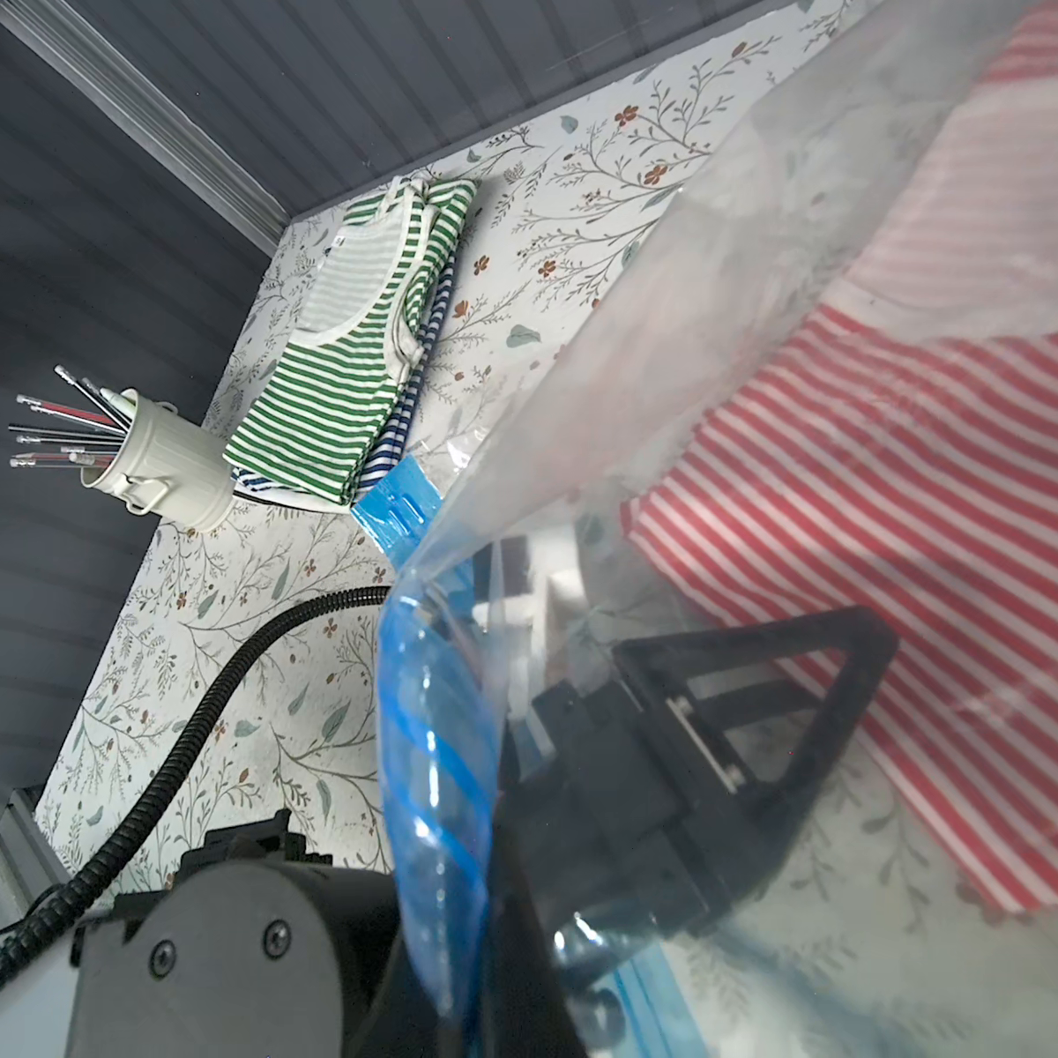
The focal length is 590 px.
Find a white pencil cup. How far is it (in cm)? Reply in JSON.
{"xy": [172, 475], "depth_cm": 53.7}
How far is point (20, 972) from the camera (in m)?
0.169
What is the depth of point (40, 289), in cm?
63.5
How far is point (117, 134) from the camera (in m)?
0.677
